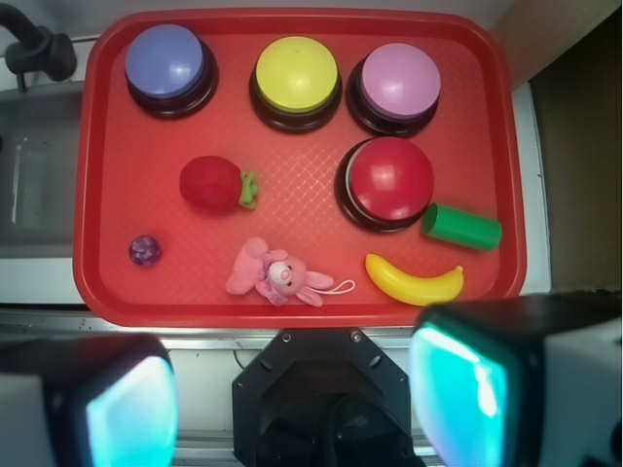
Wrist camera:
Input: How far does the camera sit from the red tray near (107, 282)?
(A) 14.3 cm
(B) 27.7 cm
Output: (B) 27.7 cm
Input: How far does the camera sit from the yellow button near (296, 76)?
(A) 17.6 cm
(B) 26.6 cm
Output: (B) 26.6 cm
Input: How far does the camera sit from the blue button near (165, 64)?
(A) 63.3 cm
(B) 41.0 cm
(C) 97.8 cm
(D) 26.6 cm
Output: (D) 26.6 cm
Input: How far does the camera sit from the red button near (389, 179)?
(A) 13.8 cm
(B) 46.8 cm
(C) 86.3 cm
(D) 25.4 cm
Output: (D) 25.4 cm
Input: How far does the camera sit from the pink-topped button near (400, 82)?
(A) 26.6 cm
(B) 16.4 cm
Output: (A) 26.6 cm
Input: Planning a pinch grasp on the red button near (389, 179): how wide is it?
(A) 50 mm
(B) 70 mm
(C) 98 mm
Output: (B) 70 mm
